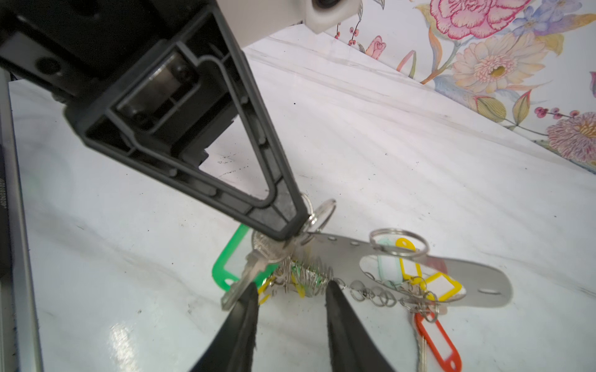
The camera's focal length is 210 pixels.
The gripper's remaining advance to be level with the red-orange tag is 3.7 centimeters.
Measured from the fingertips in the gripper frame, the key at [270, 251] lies 0.6 centimeters to the left, 2.9 centimeters up and 0.4 centimeters back.
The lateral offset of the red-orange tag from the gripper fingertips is 14.1 centimeters to the right.
